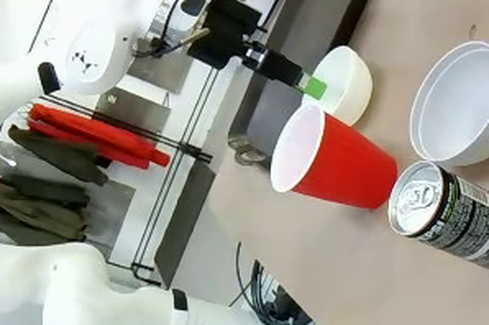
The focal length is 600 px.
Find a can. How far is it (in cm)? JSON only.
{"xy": [452, 214], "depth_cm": 37.0}
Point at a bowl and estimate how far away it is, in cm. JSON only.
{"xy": [466, 102], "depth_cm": 52.9}
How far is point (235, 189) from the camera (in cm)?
101.1
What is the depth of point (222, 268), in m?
3.501
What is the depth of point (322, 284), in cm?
67.8
